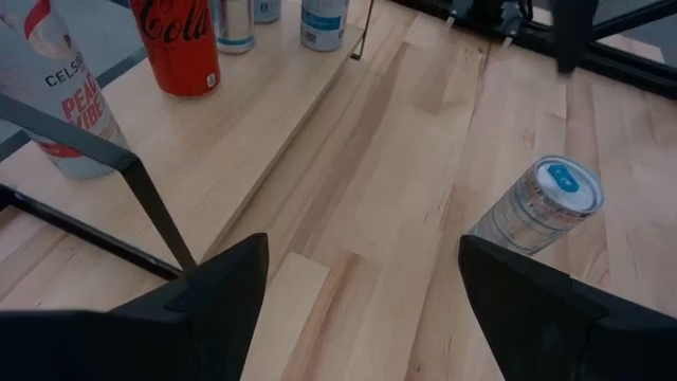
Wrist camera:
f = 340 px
the red can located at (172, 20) lateral offset from jaws	154 mm to the left
tool-frame up/down offset to the red can	95 mm up
camera-to-red can distance	289 mm
